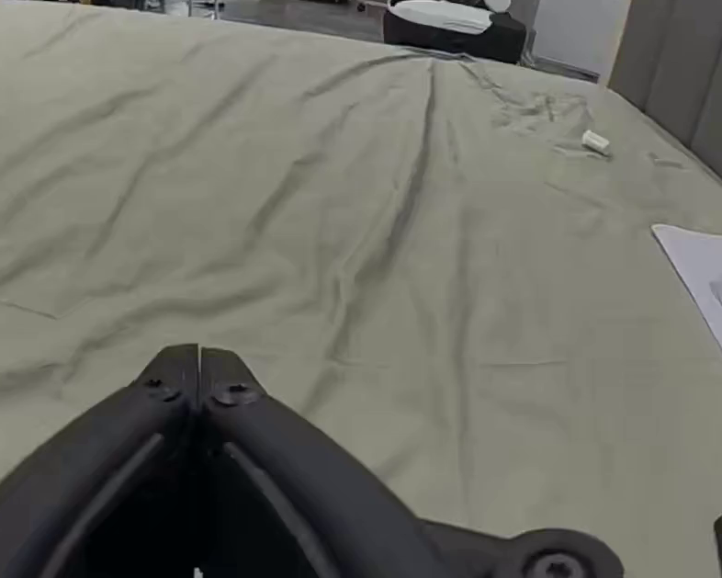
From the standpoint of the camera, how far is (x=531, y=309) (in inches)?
17.49

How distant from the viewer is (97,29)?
2.375 feet

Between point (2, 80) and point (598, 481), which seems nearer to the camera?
point (598, 481)

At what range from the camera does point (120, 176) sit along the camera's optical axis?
17.12 inches

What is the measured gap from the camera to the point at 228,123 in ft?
1.84

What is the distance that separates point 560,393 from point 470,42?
2252mm

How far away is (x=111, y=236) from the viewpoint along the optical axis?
37.5cm

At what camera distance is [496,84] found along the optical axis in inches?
36.19

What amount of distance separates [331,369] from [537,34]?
3.06m

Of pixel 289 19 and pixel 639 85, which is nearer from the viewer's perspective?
pixel 639 85

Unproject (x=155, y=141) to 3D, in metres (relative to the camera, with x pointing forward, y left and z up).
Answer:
(0.495, 0.211, 0.149)

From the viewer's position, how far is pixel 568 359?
0.41 metres

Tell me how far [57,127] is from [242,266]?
285mm

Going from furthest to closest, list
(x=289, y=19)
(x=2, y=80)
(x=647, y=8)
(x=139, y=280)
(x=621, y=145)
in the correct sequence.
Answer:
1. (x=289, y=19)
2. (x=647, y=8)
3. (x=621, y=145)
4. (x=2, y=80)
5. (x=139, y=280)

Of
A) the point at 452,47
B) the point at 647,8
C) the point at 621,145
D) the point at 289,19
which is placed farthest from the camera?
the point at 289,19

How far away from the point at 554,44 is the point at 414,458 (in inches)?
123.32

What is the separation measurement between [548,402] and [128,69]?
25.44 inches

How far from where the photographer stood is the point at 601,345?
0.43m

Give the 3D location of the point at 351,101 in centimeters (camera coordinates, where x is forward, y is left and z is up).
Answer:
(69.3, 0.8, 25.5)

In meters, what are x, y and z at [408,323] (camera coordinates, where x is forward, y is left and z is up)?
(0.396, -0.035, -0.026)

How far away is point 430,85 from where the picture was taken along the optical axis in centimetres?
83.3

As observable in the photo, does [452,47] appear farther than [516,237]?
Yes

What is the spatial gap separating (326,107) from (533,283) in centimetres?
36.5
